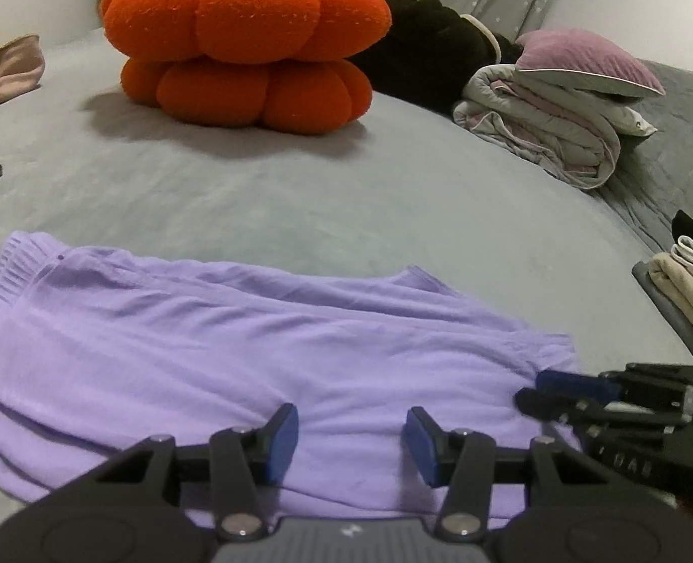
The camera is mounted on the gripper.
**Question:** I'd like the distance from the camera to the grey bed located at x=305, y=198. Roughly is fine. Don't use digits.
**Answer:** Thirty-two centimetres

**Question:** distance the lilac garment located at x=254, y=344 and the grey bed located at x=305, y=198
Roughly is fine. Don't use digits.
**Answer:** Eighteen centimetres

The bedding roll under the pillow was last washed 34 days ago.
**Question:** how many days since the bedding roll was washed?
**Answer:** It was last washed 34 days ago.

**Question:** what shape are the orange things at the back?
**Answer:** They're round and puffy with segmented lobes, like flattened pumpkins.

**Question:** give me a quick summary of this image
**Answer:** A robot gripper is over a piece of purple clothing on a grey bed, with orange cushions, a pillow and bedding further back.

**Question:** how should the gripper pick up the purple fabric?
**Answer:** Pinch a raised fold or an edge gently and lift slowly so it doesn't snag or drag.

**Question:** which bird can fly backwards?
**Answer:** The hummingbird

